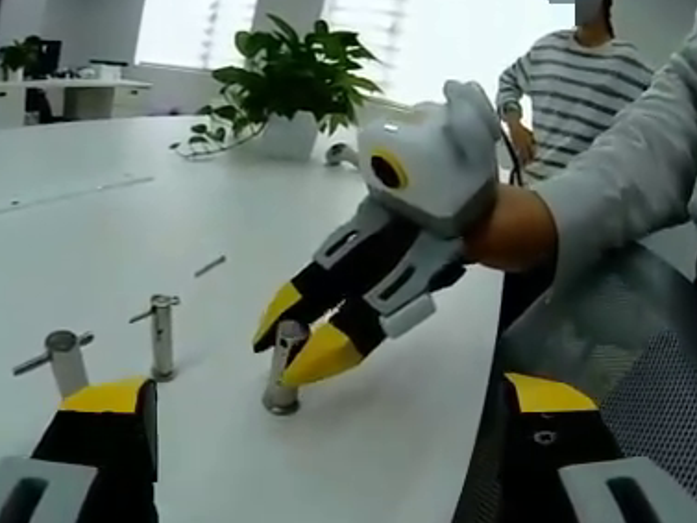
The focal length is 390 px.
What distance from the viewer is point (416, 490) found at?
0.674 ft

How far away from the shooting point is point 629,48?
72.4cm

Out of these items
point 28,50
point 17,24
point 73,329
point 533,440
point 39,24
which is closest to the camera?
point 533,440

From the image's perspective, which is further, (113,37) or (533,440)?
(113,37)

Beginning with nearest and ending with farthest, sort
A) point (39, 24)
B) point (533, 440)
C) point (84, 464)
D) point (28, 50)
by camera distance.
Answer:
point (84, 464), point (533, 440), point (28, 50), point (39, 24)

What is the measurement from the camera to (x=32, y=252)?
31.2 cm

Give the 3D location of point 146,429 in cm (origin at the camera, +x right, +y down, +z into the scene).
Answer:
(-4.9, 4.4, 8.3)

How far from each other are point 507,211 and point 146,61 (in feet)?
14.46

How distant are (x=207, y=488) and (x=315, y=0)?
9.930ft

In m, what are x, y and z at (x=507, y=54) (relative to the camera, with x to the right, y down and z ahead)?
(1.018, -1.244, 2.035)

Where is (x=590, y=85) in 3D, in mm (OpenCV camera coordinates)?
(650, -433, 807)

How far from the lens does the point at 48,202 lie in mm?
420

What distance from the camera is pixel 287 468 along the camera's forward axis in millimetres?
204

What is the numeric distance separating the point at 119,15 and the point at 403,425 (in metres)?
5.07

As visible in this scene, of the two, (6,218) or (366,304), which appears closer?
(366,304)

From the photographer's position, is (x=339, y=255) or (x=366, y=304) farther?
(x=339, y=255)

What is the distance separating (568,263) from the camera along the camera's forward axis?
0.24m

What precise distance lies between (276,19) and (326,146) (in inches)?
19.53

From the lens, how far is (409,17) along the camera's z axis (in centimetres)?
221.6

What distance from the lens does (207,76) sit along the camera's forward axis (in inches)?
120.85

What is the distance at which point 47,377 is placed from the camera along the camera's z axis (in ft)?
0.65

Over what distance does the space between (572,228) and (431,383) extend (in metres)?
0.16

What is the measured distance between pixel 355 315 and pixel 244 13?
3.42 meters
